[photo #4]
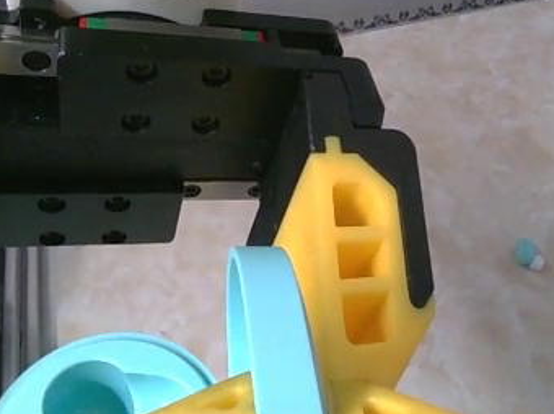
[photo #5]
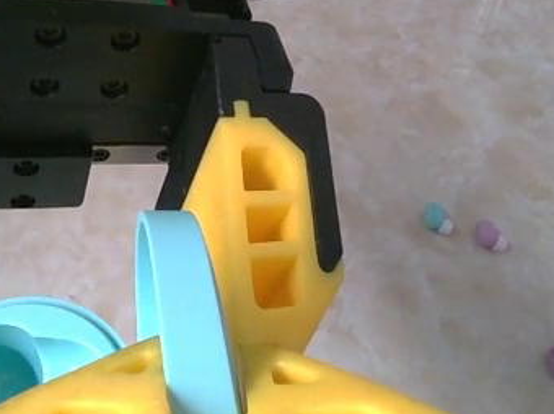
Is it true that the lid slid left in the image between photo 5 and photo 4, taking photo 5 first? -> no
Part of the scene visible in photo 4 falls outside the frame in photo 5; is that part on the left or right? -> left
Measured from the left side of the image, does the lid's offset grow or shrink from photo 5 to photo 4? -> grow
